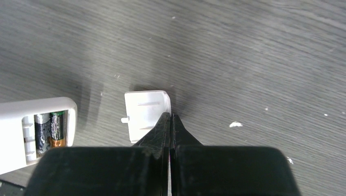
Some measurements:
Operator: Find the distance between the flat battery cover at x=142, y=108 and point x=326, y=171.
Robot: Roughly 17.6 cm in a straight line.
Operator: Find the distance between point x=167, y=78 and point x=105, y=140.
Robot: Roughly 9.2 cm in a straight line.
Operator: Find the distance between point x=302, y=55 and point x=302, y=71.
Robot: Roughly 1.2 cm in a straight line.
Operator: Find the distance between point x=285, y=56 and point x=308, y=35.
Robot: Roughly 1.8 cm in a straight line.
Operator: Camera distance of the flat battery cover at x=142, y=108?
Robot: Close to 14.5 cm.
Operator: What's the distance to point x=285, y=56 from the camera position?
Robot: Point x=285, y=56 sits about 12.1 cm away.
